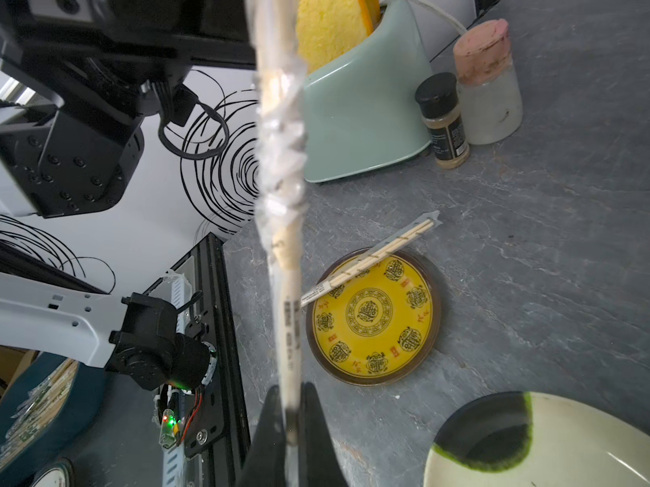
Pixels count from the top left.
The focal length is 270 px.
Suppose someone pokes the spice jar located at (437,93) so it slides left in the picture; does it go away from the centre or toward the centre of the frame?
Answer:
toward the centre
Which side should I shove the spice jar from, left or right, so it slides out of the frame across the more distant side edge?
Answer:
right
